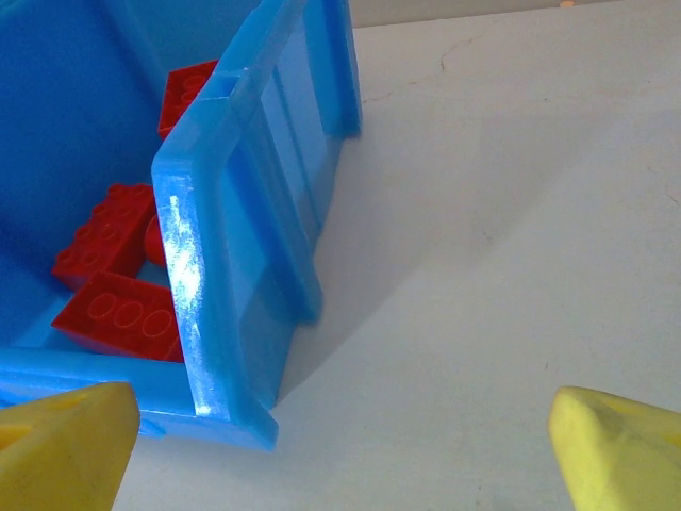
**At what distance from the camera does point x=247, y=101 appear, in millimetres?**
approx. 109 millimetres

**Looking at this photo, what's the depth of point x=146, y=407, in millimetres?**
approx. 116 millimetres

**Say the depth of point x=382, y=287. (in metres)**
approx. 0.194 metres

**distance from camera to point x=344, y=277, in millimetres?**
approx. 202 millimetres

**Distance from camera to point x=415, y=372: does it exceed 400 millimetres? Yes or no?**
no

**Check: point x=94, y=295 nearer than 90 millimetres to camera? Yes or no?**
no

